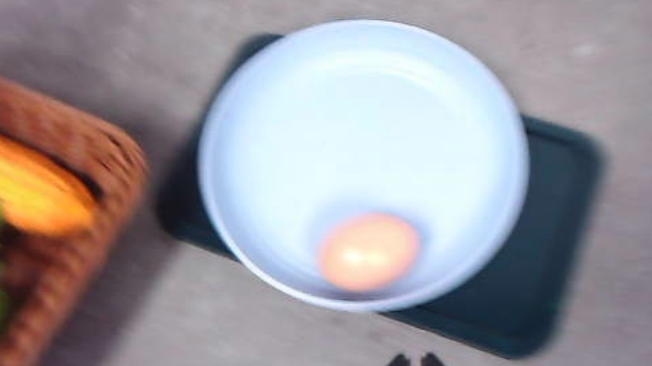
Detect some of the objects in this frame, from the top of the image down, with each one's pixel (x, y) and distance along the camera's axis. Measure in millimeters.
- white plate: [326, 124], 419 mm
- dark green tray: [511, 307], 388 mm

